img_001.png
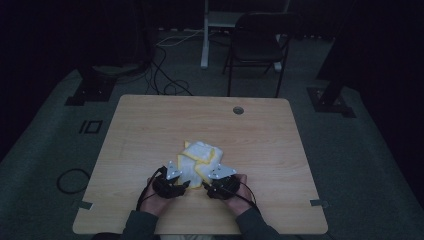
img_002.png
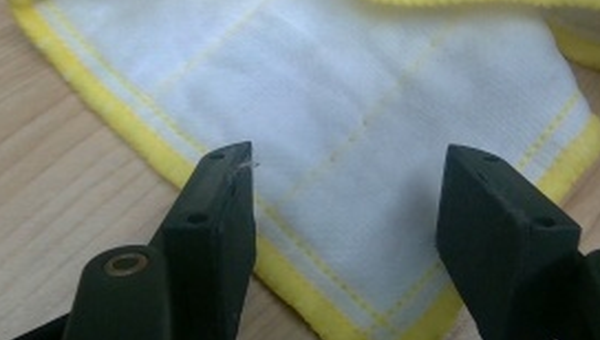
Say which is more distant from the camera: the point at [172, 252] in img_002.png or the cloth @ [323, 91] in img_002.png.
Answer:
cloth @ [323, 91] in img_002.png
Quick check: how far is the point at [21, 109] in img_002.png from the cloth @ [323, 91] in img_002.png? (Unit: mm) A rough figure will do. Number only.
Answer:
81
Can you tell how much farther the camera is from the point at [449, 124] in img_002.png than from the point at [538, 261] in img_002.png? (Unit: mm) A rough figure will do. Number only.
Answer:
50
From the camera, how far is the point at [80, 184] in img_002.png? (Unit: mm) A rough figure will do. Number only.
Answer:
118
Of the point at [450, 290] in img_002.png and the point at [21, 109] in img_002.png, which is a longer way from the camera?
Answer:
point at [21, 109] in img_002.png
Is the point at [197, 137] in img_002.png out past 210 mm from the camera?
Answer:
No
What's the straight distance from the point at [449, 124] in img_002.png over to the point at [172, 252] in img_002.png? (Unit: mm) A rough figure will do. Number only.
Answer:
75
